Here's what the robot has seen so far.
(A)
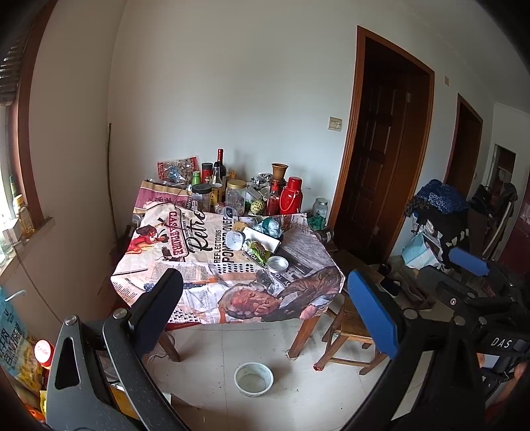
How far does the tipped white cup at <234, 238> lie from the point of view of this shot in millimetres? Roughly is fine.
706 millimeters

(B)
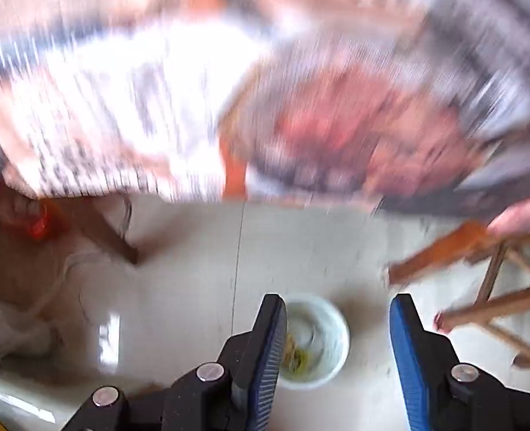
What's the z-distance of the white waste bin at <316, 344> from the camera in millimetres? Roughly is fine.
784 millimeters

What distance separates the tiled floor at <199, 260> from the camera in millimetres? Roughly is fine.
864 millimeters

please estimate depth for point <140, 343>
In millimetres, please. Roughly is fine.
781 millimeters

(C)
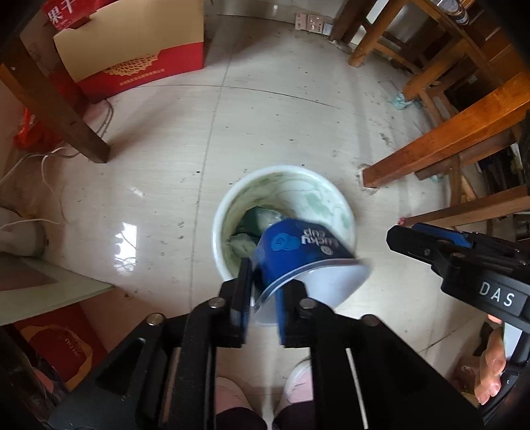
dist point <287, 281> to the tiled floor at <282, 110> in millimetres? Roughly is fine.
480 millimeters

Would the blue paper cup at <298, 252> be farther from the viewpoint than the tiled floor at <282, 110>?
No

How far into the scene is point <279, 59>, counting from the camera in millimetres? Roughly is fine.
504 millimeters

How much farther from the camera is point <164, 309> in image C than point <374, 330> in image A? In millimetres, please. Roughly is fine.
265 millimeters

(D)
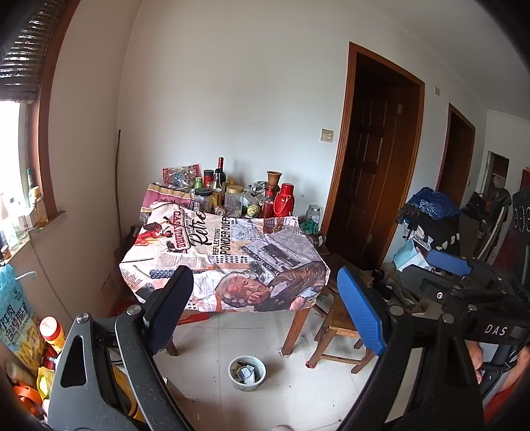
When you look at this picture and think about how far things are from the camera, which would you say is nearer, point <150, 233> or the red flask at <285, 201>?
Point <150, 233>

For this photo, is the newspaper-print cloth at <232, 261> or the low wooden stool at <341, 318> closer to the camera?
The newspaper-print cloth

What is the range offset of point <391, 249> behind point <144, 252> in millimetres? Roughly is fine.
1119 millimeters

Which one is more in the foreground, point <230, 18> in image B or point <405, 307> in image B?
Point <405, 307> in image B

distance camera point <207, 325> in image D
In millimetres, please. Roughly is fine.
1160 millimeters

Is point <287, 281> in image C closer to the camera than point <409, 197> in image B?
Yes

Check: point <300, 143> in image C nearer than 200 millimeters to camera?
No

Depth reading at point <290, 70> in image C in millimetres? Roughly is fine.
501 millimeters

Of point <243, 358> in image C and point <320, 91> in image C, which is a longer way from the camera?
Point <320, 91> in image C

